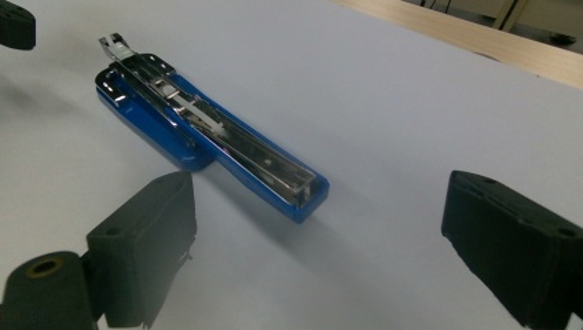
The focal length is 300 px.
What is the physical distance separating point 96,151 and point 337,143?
0.549 feet

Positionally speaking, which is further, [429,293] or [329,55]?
[329,55]

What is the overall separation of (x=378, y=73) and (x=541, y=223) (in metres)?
0.209

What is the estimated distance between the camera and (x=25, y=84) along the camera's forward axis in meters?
0.258

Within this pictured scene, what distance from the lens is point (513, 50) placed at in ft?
1.010

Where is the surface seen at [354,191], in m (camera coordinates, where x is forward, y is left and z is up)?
(0.181, -0.038, -0.016)

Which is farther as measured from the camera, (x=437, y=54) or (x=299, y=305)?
(x=437, y=54)

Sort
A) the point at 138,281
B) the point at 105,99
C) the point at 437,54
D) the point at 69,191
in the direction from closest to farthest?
1. the point at 138,281
2. the point at 69,191
3. the point at 105,99
4. the point at 437,54

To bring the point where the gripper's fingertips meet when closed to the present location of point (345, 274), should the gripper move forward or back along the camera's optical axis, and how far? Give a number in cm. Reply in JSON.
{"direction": "forward", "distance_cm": 3.8}

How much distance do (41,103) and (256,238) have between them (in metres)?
0.218

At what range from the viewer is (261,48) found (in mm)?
282

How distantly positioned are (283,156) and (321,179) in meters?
0.024

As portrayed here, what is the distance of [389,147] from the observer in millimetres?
202

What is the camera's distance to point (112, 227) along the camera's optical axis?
0.208ft

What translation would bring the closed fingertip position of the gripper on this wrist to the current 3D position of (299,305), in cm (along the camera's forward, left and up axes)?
(3.0, 0.5, -6.1)

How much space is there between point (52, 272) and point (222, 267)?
10.5 centimetres

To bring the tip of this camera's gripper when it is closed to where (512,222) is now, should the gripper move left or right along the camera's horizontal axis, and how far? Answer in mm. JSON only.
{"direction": "right", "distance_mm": 43}

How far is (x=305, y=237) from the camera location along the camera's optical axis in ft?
0.538

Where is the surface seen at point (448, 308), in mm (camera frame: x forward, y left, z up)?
(140, -74, -68)

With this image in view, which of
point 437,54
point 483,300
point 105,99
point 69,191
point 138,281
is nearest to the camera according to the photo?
point 138,281

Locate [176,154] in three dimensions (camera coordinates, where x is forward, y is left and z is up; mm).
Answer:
(190, 73, 6)

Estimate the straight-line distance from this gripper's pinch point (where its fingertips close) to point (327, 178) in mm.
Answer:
77

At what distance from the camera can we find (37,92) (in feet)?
0.821

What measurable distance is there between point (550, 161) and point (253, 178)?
0.623 ft

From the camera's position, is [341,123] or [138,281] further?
[341,123]

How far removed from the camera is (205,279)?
0.151 metres

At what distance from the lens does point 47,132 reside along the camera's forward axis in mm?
220
